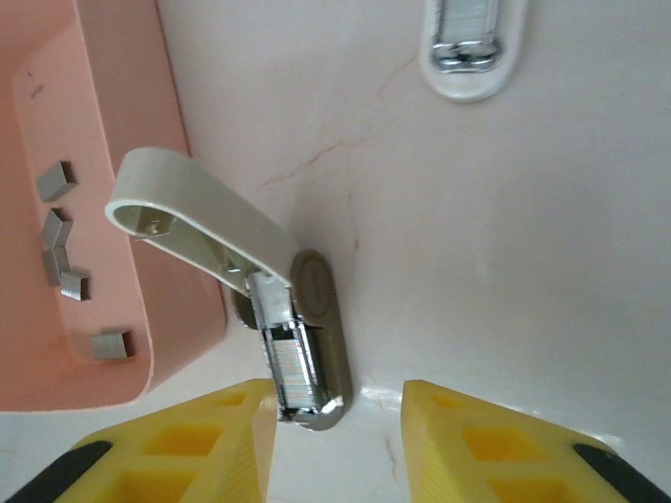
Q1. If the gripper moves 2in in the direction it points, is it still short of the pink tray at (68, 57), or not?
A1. yes

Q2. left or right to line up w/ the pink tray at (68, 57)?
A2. left

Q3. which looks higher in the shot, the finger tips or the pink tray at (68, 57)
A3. the pink tray at (68, 57)

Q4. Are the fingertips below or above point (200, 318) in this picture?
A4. below

